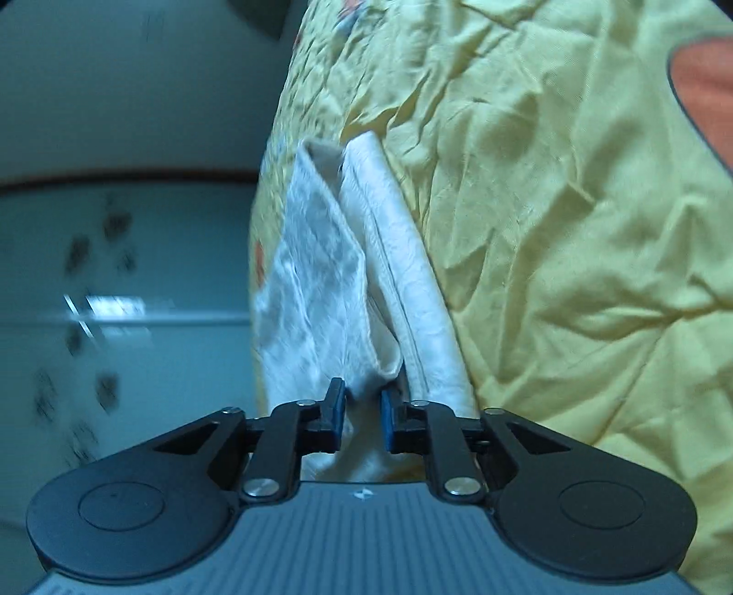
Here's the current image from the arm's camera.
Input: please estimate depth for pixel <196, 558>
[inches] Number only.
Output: 1.4
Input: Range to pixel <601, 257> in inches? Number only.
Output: 3.2
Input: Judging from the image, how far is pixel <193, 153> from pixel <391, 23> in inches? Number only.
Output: 63.2
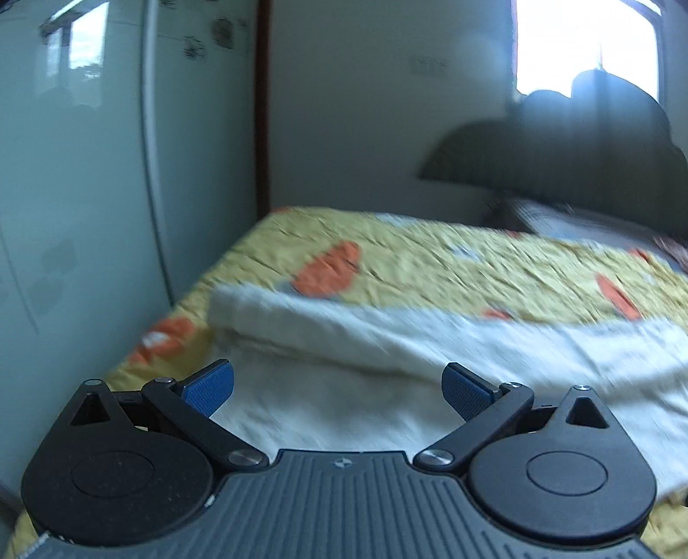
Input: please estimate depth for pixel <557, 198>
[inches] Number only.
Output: 51.5
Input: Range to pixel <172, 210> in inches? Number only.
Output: 34.2
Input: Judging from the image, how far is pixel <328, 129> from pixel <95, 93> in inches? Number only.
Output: 43.1
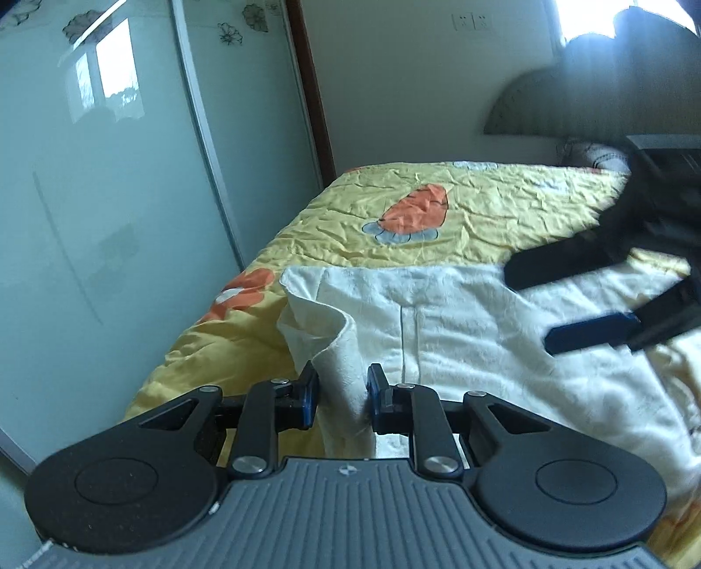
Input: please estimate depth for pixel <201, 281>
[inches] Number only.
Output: 29.4
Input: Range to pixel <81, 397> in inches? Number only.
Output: 16.2
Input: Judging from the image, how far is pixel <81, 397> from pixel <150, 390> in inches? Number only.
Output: 14.7
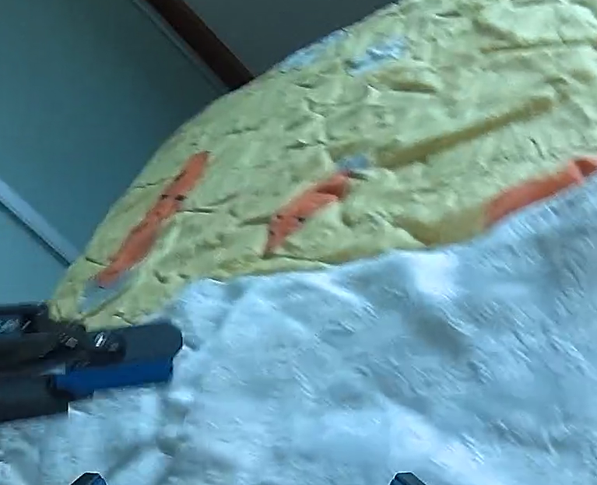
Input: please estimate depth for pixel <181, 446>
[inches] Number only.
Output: 9.4
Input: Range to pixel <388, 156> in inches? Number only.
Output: 14.5
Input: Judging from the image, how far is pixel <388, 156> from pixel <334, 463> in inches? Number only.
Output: 9.1
